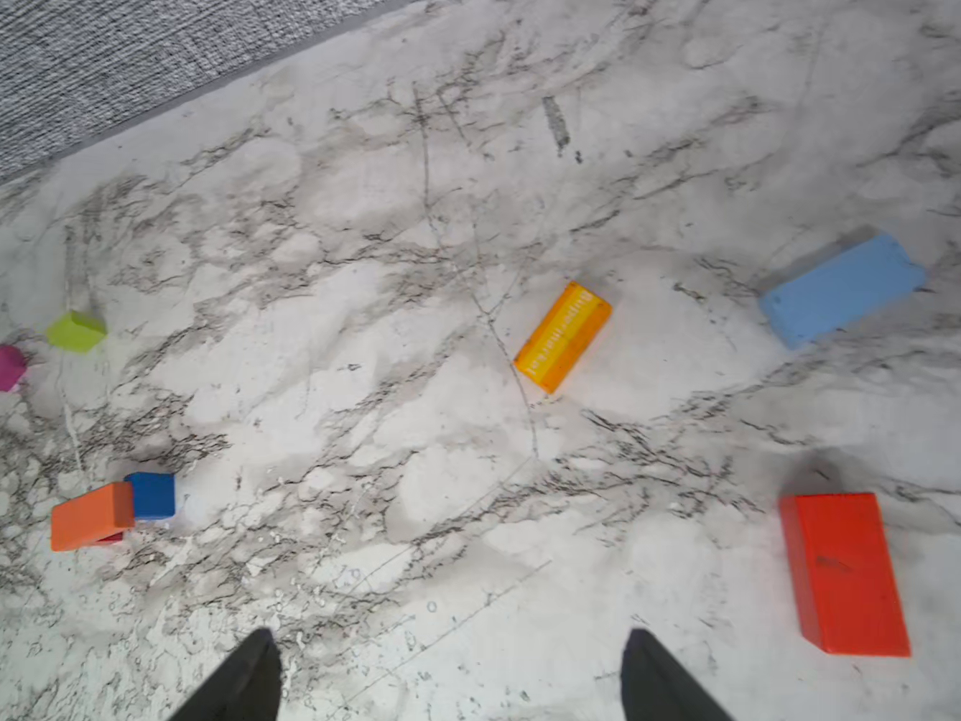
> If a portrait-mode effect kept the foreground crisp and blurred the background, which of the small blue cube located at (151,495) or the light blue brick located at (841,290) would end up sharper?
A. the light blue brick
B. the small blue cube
A.
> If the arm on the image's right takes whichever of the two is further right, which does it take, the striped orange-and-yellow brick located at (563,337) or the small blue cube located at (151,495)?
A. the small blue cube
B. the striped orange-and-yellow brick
B.
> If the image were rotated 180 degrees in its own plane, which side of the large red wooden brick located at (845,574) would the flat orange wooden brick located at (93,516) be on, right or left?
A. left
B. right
B.
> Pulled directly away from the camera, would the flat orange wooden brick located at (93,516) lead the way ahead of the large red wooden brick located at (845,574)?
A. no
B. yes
B.
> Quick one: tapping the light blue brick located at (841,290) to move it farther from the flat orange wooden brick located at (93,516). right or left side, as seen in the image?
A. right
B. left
B.
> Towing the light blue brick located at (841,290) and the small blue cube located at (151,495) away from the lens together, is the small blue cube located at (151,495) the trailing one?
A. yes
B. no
B.
